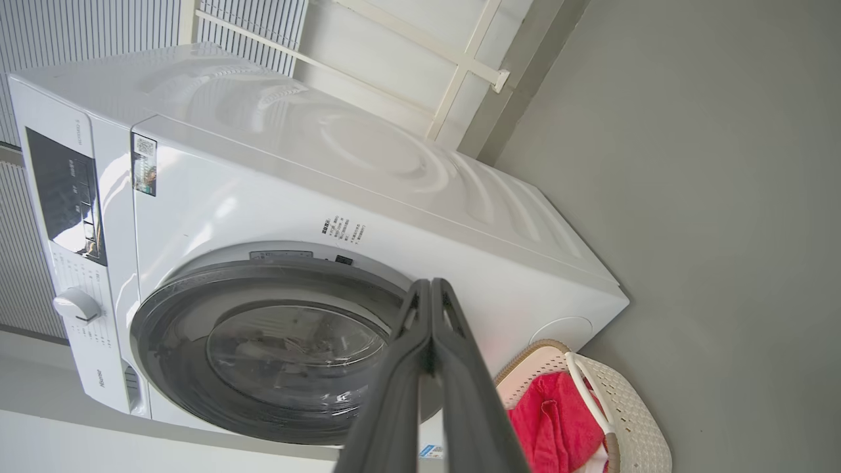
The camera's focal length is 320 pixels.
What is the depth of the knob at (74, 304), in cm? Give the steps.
Real span ≈ 5.2 cm
Opposite edges: (62, 292), (90, 320)
Apparent span = √((90 - 62)² + (320 - 292)²) = 40 px
Depth = focal length · real span / apparent span = 320 · 5.2 / 40 = 41.6 cm
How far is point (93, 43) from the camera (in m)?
1.010
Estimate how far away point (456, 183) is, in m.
0.643
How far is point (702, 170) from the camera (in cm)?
50.2
